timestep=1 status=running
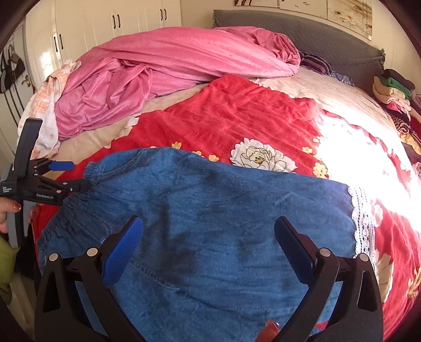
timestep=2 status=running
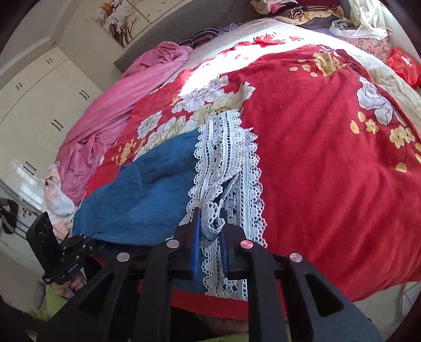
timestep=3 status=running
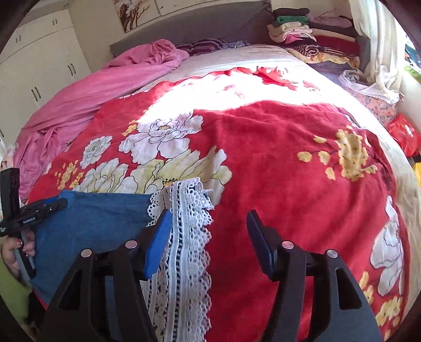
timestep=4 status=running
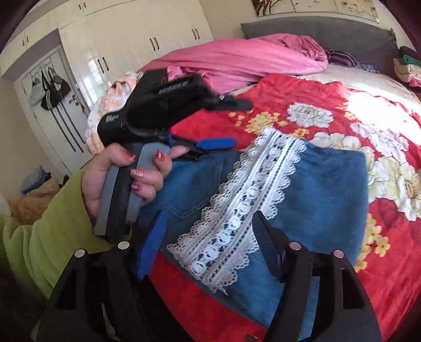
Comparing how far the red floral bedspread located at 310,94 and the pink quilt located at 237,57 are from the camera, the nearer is the red floral bedspread.
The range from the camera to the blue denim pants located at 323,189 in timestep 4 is 14.7 cm.
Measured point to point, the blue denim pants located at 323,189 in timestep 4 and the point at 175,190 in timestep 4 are 18.9 cm apart.
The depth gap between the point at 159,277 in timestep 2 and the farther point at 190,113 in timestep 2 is 30.0 cm.
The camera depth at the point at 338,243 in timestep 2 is 9.3 cm.
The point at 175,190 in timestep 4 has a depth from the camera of 21.9 cm.
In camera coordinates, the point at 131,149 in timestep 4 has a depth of 15.5 cm.
